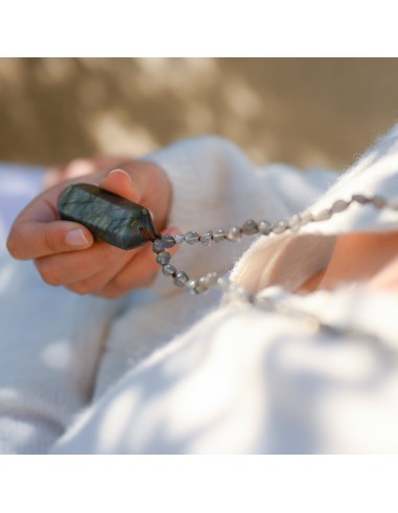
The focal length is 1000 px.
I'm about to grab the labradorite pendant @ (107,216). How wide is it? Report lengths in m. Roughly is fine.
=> 0.03 metres
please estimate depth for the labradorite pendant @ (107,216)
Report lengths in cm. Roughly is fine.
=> 54 centimetres
